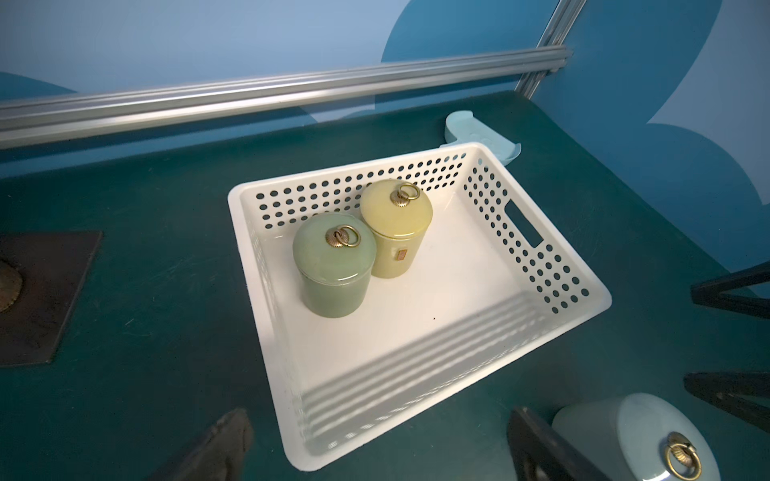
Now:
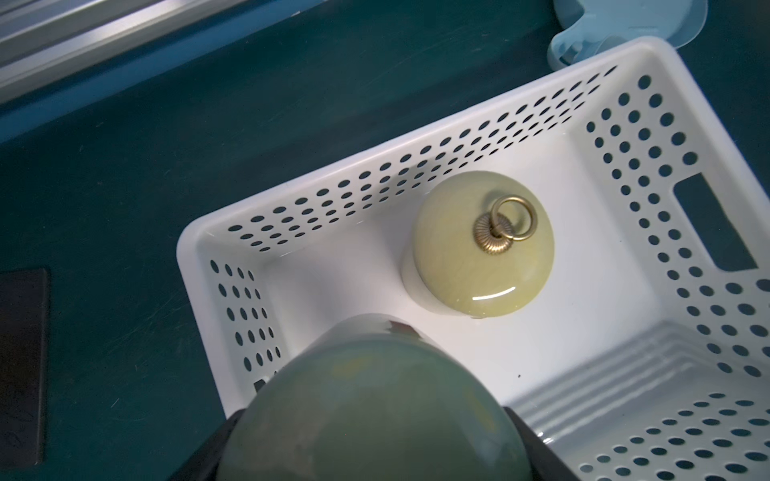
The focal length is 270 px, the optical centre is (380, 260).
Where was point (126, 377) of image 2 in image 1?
[143, 306]
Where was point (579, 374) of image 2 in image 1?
[473, 320]
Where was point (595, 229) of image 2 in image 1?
[475, 239]
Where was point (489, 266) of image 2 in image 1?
[400, 211]
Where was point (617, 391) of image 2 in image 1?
[498, 331]
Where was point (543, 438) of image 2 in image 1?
[451, 359]
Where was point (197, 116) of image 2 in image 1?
[233, 163]
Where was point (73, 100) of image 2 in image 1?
[156, 146]
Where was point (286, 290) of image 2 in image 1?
[277, 256]
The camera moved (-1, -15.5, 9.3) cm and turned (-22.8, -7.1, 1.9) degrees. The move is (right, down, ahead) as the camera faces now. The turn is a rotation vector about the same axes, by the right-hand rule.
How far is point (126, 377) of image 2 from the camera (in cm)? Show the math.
In image 1: (143, 306)
Lens distortion: small, but non-square pixels can throw off triangulation
Estimated depth ≈ 21.6 cm
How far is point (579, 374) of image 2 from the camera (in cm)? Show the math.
In image 1: (473, 320)
Lens distortion: small, but non-square pixels can throw off triangulation
Estimated depth ≈ 22.2 cm
